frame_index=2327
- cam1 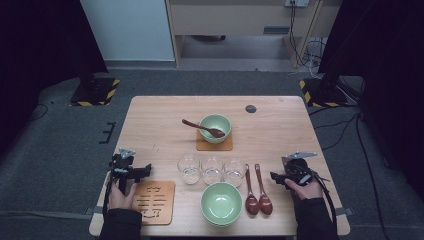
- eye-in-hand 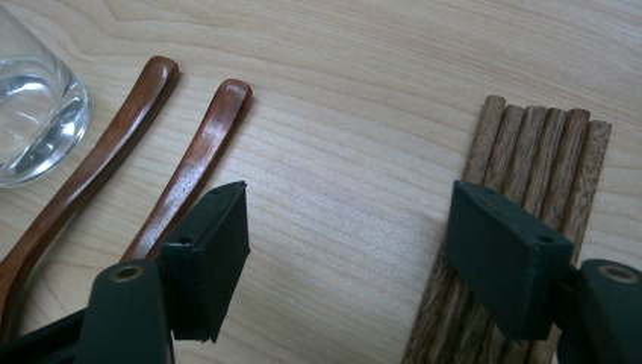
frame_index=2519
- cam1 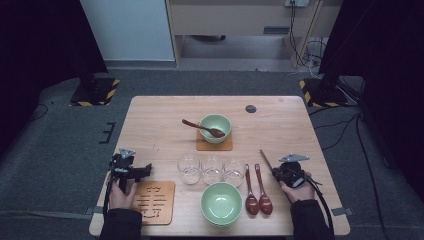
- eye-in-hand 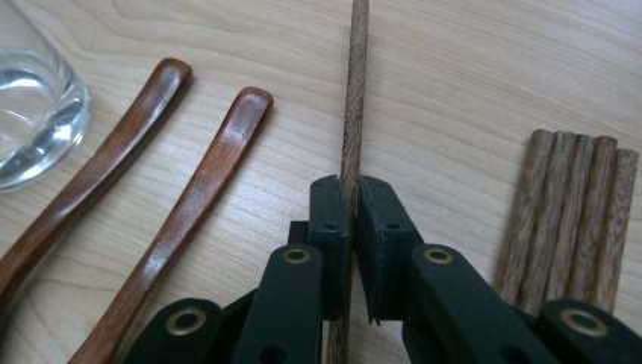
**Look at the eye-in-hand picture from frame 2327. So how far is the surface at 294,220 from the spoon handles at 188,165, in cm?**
4.8 centimetres.

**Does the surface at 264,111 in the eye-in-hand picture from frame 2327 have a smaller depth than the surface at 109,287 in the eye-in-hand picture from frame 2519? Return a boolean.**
False

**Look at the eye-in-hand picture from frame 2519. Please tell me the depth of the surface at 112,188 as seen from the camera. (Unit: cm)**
12.7 centimetres.

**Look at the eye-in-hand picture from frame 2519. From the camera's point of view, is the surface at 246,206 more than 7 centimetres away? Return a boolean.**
True

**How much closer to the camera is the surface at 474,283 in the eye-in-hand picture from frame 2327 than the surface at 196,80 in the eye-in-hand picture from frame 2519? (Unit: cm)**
6.6 centimetres.

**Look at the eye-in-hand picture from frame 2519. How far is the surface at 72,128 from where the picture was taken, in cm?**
13.3 centimetres.

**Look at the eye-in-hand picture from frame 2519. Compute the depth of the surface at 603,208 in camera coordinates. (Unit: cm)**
11.2 centimetres.

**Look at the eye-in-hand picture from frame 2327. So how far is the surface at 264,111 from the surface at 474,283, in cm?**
10.5 centimetres.

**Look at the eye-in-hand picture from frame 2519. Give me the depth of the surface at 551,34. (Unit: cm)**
15.1 centimetres.

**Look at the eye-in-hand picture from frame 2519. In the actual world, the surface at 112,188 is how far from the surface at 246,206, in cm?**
5.4 centimetres.

